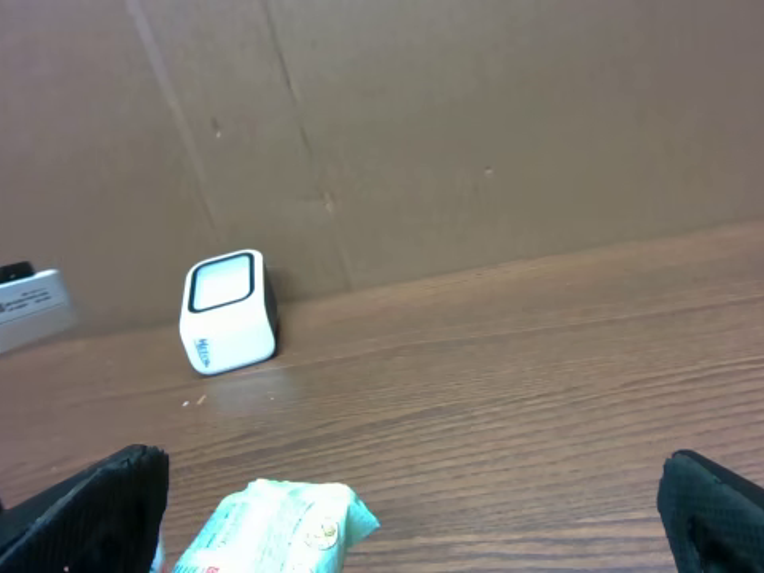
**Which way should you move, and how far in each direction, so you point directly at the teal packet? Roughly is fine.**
46 millimetres left and 81 millimetres down

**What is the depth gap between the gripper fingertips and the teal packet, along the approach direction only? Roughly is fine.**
approximately 57 millimetres

